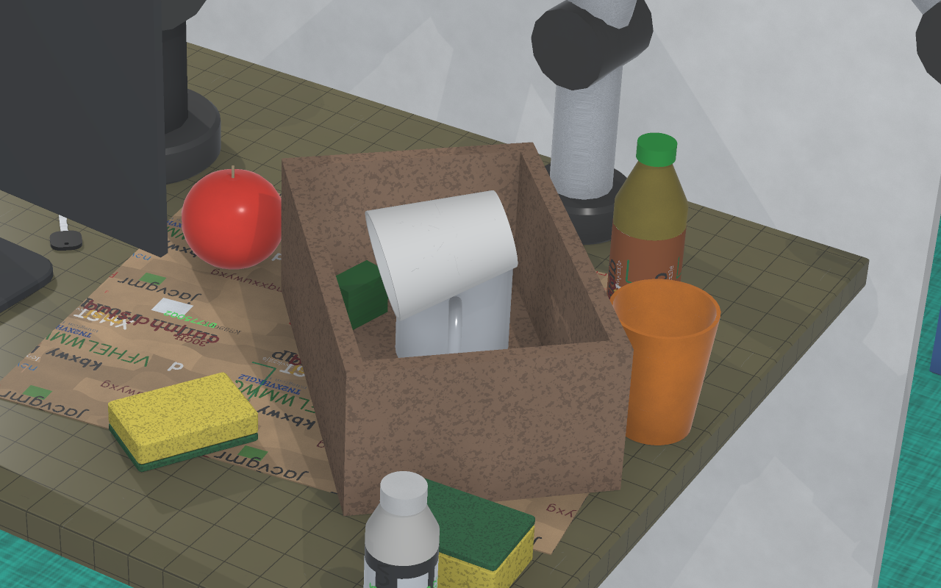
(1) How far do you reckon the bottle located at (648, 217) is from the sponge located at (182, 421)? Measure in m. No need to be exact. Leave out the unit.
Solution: 0.4
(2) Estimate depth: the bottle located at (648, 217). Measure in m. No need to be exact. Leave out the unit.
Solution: 1.8
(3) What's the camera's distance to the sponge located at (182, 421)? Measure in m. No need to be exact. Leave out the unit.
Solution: 1.7
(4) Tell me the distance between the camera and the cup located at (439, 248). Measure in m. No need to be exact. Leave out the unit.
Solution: 1.7
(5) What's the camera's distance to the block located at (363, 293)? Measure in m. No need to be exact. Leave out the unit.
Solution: 1.9
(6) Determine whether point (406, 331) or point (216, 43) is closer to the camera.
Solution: point (406, 331)
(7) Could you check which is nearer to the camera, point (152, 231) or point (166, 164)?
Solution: point (152, 231)
